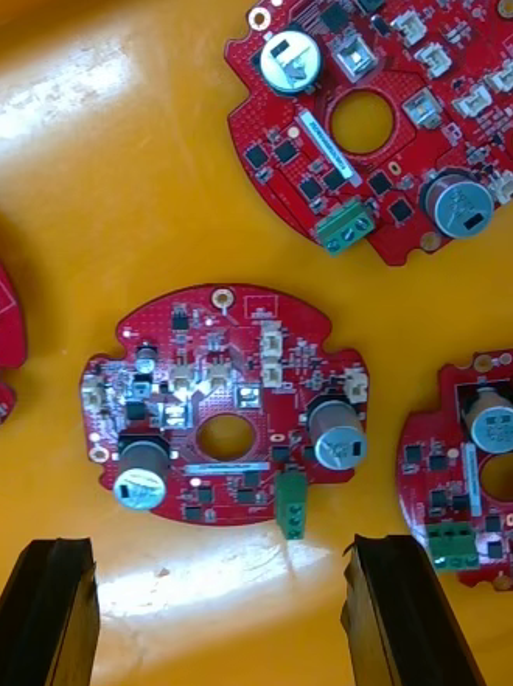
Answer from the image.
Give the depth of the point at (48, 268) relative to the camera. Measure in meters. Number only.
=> 0.191
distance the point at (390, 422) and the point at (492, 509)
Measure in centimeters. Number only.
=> 4.7
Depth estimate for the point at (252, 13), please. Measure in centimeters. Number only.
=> 16.4
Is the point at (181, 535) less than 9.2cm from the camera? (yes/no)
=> No
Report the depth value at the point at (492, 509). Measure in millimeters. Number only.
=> 222
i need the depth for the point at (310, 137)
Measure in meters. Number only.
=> 0.178
